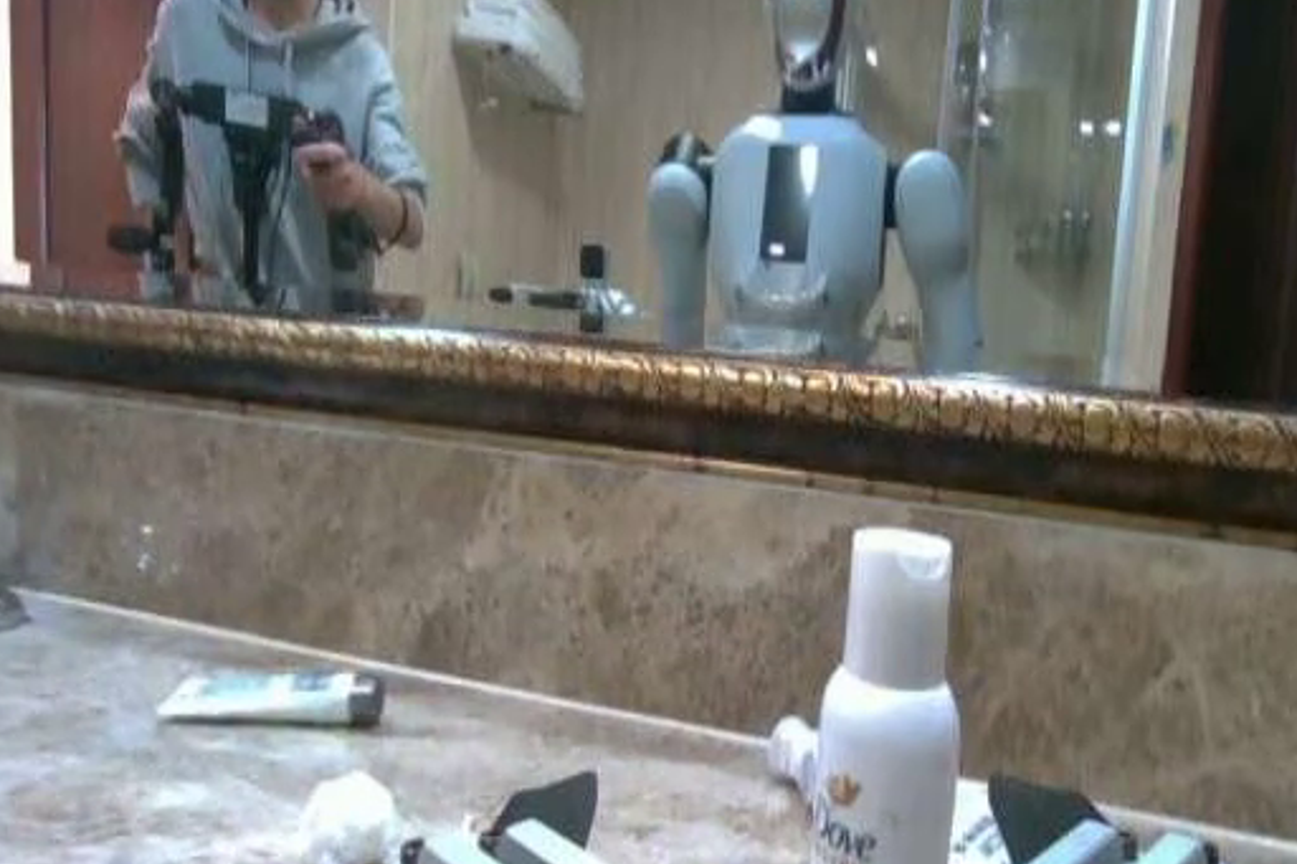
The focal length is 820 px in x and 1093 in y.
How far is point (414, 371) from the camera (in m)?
0.547
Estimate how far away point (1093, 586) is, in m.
0.464
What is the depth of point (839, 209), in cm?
130.8
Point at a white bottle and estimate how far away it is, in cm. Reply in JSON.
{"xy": [887, 725], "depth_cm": 21.9}
